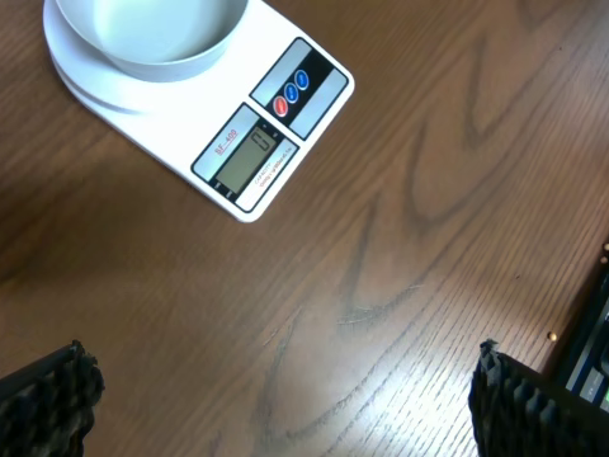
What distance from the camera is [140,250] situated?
30.1cm

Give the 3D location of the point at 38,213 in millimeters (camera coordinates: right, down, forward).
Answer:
(-194, -11, 291)

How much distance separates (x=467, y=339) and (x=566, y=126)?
0.224 meters

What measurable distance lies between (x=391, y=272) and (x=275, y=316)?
100mm

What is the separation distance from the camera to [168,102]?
286mm

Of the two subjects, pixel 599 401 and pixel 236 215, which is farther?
pixel 599 401

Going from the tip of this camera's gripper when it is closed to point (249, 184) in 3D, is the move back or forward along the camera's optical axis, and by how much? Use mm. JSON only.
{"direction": "forward", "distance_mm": 213}

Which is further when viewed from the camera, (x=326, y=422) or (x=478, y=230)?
(x=478, y=230)

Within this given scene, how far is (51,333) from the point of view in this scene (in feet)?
0.923

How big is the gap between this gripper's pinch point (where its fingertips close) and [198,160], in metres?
0.231

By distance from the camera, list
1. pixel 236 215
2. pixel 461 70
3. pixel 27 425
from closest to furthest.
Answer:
pixel 27 425 → pixel 236 215 → pixel 461 70

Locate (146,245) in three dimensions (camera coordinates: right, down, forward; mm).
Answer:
(-118, 13, 303)

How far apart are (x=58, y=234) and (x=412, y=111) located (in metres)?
0.302

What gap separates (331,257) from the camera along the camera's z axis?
0.329 m

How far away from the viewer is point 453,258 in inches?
13.74

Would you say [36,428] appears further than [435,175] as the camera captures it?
No

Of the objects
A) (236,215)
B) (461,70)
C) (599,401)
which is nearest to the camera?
(236,215)

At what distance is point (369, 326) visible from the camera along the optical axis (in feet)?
1.071

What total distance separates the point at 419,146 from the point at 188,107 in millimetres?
194

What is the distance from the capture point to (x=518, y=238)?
36.4cm

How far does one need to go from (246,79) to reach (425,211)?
181 mm

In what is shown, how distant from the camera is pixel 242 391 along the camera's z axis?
301mm

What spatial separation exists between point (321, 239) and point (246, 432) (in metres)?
0.154

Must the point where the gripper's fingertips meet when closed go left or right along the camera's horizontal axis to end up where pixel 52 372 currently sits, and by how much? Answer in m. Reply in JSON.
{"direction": "left", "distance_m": 0.046}

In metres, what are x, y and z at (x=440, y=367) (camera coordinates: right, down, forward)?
(0.109, 0.111, 0.333)

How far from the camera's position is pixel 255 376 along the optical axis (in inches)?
11.97

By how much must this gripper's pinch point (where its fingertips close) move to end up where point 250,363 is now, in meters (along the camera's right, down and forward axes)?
(-0.036, 0.067, 0.209)
